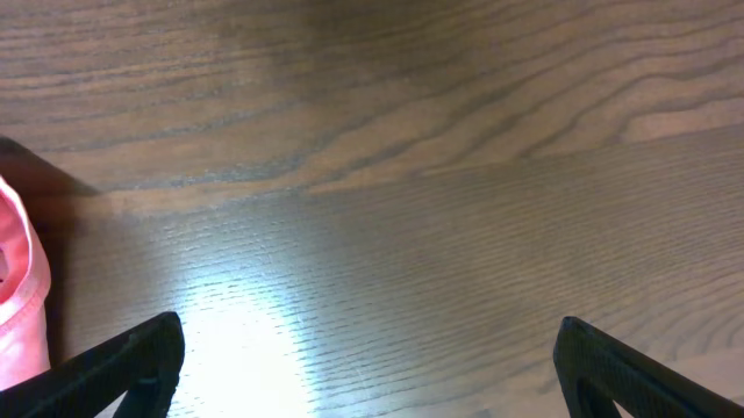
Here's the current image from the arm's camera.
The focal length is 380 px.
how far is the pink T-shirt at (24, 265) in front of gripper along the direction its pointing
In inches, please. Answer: 3.9 in
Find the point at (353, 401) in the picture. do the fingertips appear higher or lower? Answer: higher
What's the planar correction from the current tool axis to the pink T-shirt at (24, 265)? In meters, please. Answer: left: 0.188 m; down: 0.042 m
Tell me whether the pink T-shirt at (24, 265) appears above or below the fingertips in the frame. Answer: above
